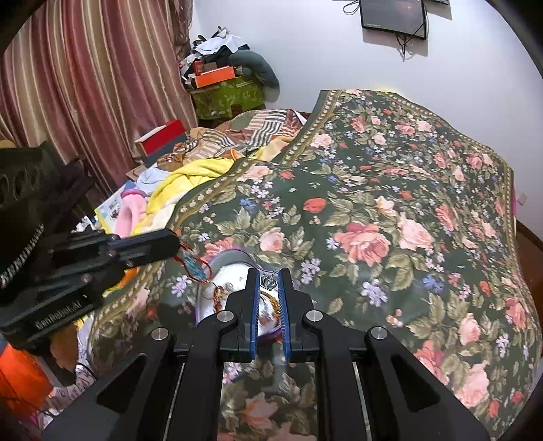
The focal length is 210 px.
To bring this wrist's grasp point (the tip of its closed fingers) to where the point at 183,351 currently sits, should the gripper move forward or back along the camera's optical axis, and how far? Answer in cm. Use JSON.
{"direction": "back", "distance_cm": 6.7}

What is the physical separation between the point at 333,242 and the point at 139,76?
1.862 meters

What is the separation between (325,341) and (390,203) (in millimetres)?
241

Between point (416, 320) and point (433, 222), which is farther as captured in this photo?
point (433, 222)

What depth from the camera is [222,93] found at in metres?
1.266

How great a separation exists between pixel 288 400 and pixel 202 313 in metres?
0.115

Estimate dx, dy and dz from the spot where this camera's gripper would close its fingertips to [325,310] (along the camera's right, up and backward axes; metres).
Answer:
(0.059, -0.049, -0.060)

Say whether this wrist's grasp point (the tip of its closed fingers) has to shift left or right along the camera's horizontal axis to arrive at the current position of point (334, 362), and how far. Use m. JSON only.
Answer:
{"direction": "right", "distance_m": 0.021}

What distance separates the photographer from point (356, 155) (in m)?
0.469

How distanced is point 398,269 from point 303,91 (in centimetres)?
159.3

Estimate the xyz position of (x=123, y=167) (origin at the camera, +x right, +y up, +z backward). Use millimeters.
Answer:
(-1116, 446, -1337)

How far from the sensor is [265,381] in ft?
0.498

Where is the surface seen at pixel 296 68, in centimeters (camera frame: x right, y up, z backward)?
(23.5, 116.2, -123.9)

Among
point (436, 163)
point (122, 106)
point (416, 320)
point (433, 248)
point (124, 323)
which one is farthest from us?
point (122, 106)

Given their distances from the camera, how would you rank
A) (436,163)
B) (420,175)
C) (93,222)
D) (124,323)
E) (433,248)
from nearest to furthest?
(433,248) → (124,323) → (420,175) → (436,163) → (93,222)

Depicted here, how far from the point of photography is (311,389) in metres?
0.141

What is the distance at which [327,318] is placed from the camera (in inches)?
2.99

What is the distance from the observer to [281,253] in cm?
24.5

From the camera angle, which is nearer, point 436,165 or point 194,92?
point 436,165

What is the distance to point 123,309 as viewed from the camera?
245mm

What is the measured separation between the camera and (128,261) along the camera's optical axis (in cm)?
10.8

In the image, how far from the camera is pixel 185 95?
1423mm

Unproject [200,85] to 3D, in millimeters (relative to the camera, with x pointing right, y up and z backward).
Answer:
(-457, 989, -1212)

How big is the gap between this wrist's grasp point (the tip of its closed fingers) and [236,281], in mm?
83

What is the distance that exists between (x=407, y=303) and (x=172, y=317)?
0.800 ft

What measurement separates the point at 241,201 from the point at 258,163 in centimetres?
10.2

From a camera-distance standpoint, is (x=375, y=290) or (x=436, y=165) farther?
(x=436, y=165)
